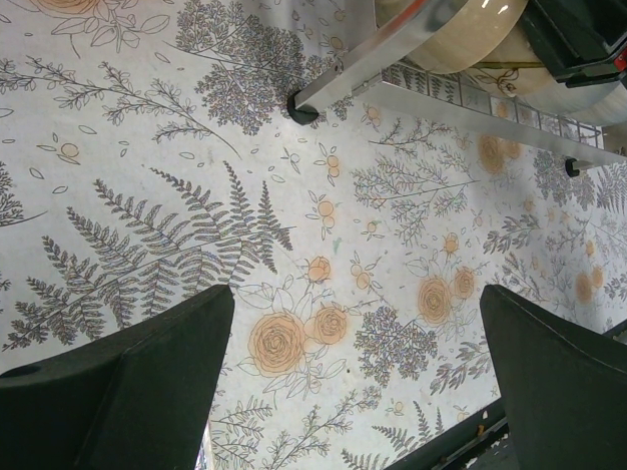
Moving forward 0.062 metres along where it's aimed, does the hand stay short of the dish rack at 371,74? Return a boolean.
True

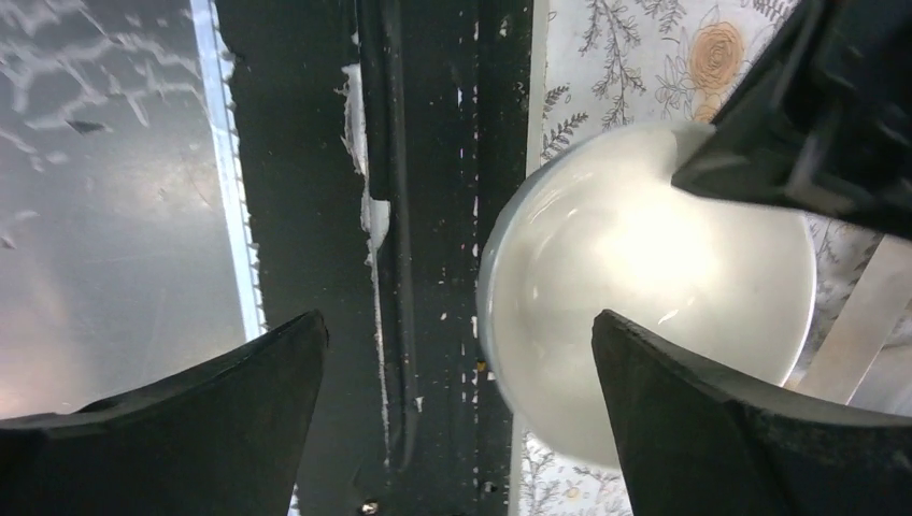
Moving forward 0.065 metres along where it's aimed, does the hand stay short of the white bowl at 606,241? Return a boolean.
False

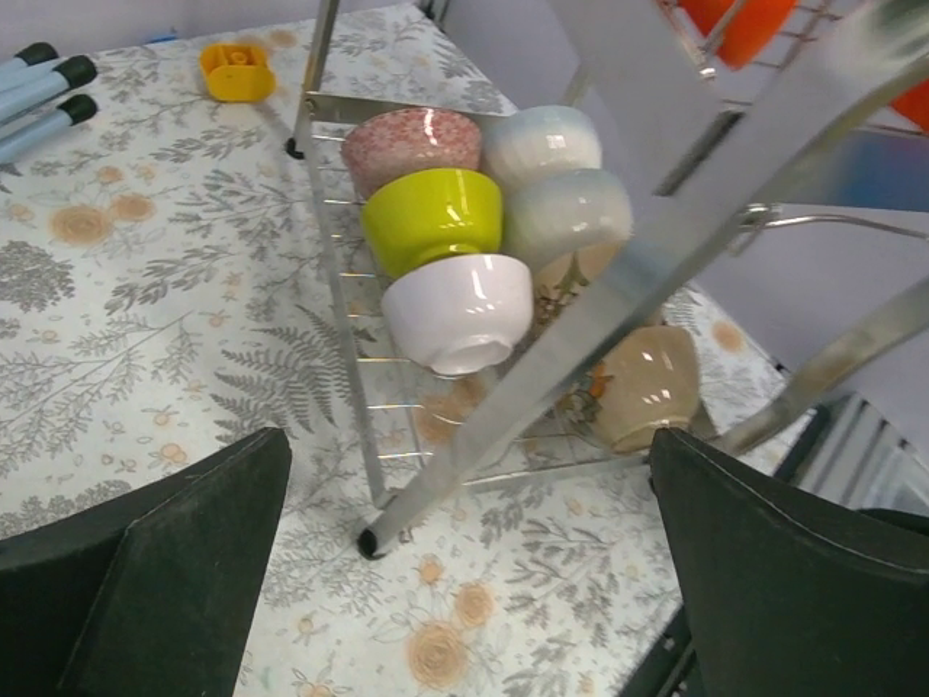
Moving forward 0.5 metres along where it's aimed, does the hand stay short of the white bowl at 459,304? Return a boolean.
False

